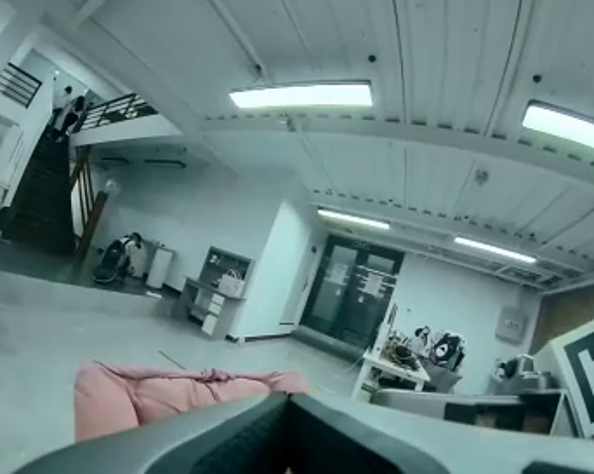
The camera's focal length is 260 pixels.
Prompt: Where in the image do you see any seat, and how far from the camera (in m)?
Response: <143, 395>, 0.41 meters

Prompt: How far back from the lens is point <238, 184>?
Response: 4.41 meters.

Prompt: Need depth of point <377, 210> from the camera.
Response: 4.35 meters.

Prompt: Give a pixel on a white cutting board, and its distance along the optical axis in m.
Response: No white cutting board visible.

